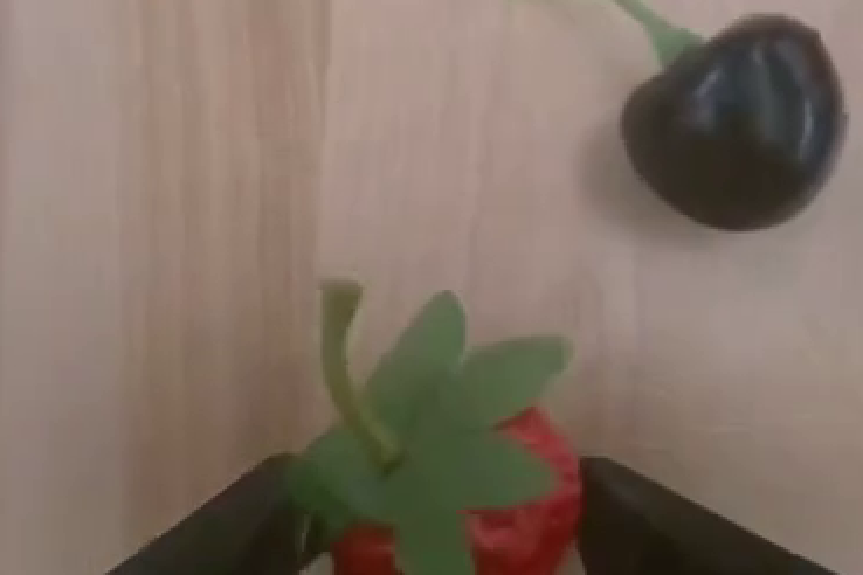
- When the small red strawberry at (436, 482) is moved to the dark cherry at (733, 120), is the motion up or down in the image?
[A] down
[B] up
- [B] up
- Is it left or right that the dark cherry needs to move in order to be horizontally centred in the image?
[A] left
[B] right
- [A] left
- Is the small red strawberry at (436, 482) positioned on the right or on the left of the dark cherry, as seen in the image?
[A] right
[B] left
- [B] left
